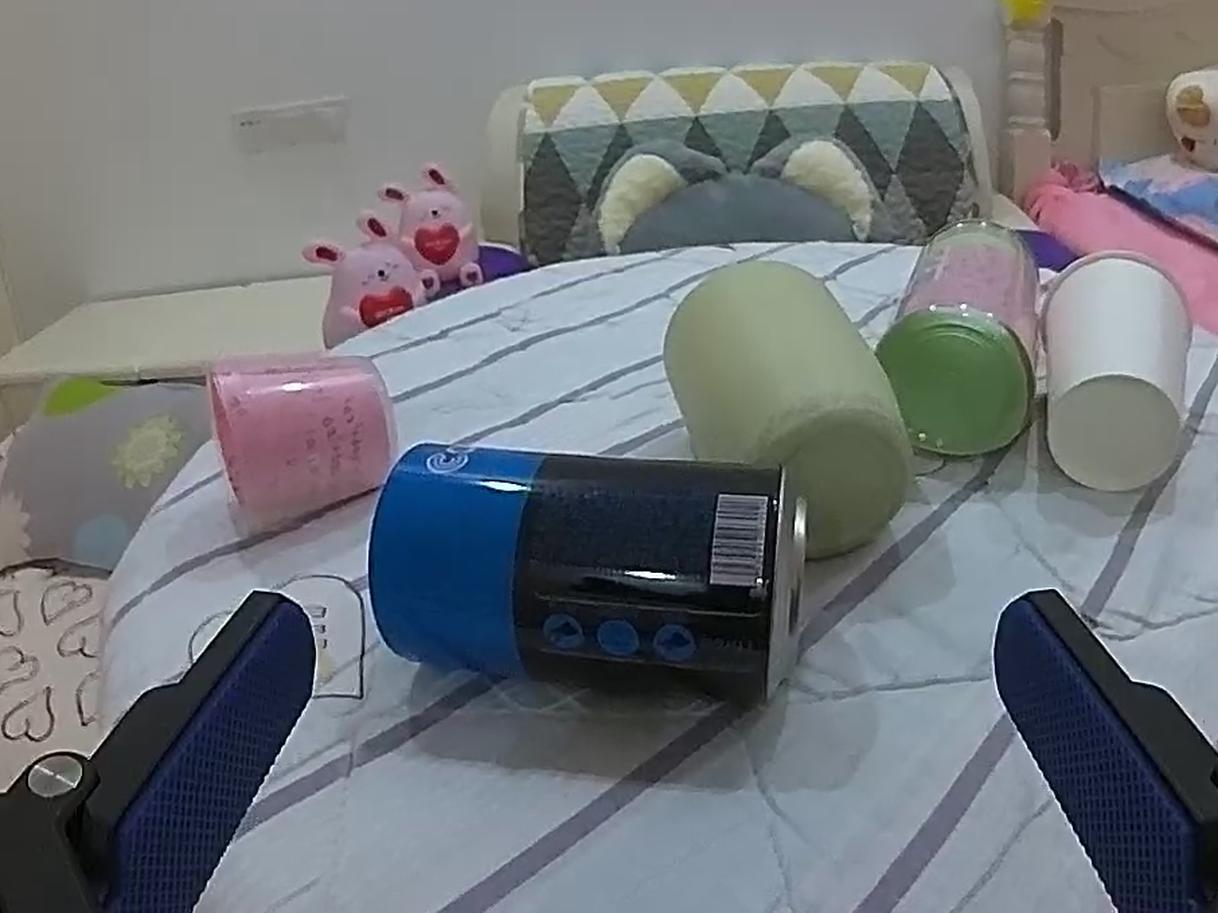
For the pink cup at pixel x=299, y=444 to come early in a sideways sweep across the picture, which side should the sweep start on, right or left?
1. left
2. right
1.
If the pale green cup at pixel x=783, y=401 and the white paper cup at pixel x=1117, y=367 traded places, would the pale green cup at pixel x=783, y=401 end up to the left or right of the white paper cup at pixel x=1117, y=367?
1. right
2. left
1.
